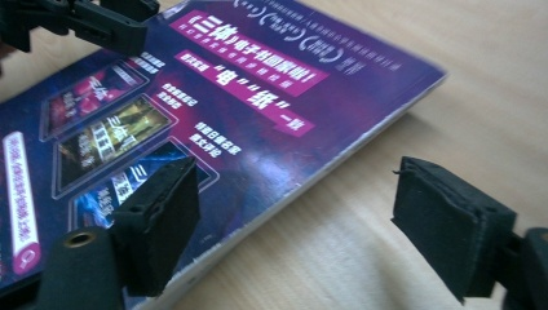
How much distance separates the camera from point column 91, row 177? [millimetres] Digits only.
141

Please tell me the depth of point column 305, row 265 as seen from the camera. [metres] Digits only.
0.127

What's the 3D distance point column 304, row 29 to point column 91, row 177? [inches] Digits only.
5.9

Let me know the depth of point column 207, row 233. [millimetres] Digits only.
116

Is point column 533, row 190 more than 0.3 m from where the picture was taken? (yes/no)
No.

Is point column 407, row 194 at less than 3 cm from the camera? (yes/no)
No.

